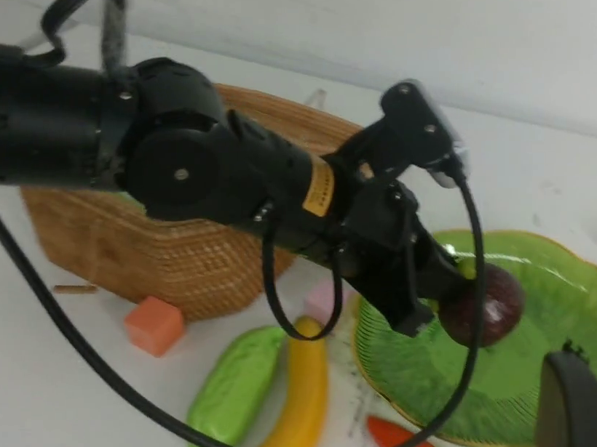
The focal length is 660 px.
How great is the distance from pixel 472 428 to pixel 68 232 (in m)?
0.412

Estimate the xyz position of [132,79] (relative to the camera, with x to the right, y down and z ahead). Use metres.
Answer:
(-0.079, -0.069, 0.324)

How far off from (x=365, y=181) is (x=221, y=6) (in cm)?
73.0

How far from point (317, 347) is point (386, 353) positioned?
62 millimetres

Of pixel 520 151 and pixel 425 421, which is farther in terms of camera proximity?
pixel 520 151

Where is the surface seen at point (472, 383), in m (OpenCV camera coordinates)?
(0.149, 0.137, 0.552)

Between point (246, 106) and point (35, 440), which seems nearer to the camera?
point (35, 440)

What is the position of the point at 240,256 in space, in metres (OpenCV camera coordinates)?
(-0.052, 0.030, 0.601)

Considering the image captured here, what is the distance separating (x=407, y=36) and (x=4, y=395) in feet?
2.101

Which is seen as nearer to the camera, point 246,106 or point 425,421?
point 425,421

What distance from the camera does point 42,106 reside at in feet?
0.996

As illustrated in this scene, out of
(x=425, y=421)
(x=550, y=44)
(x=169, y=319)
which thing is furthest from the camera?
(x=550, y=44)

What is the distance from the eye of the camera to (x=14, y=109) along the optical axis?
0.983ft

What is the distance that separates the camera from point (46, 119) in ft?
0.996

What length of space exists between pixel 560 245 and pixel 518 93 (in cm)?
30.6

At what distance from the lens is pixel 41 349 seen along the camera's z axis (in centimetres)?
63.6

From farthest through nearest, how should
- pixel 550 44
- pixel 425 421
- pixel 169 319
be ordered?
pixel 550 44 → pixel 169 319 → pixel 425 421

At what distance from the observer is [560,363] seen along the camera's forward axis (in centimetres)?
10.0

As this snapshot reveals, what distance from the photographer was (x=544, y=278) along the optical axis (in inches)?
23.86

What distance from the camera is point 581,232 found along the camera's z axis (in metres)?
0.681

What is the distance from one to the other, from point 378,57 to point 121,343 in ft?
1.770

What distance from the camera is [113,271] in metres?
0.645

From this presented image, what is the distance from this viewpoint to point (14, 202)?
2.701 ft
